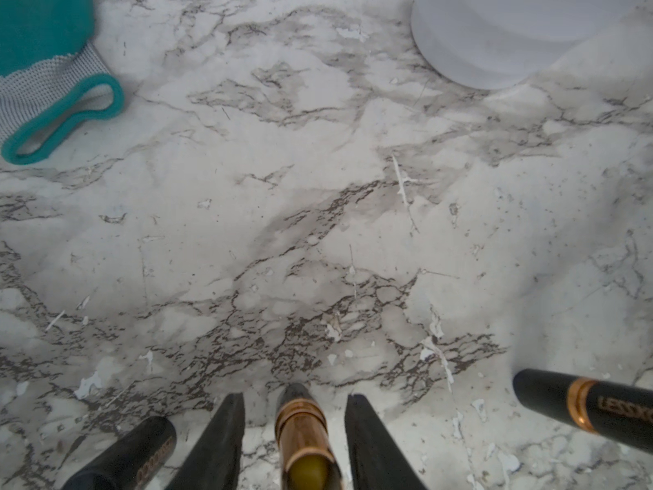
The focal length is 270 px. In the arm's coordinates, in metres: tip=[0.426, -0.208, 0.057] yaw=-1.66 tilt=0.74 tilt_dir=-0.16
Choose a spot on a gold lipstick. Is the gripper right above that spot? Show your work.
Gold lipstick: at (301, 437)
Going straight down, the gripper lands at: (292, 403)
Gap right in the image ≈ 0.001 m
Gap up in the image ≈ -0.005 m
Image right, in the arm's axes = (cos(yaw), sin(yaw)) = (cos(-1.66), sin(-1.66)) = (-0.089, -0.996)
Image up, in the arm's axes = (-sin(yaw), cos(yaw)) = (0.996, -0.089)
Move = gap right * image right + gap up * image up = 0.001 * (-0.089, -0.996) + (-0.005) * (0.996, -0.089) = (-0.005, -0.001) m
New position = tip + move = (0.426, -0.208) + (-0.005, -0.001) = (0.421, -0.209) m
Length of the move = sqrt((-0.005)^2 + (-0.001)^2) = 0.005 m
Lined up (within 0.02 m)? 0.005 < 0.02, so yes
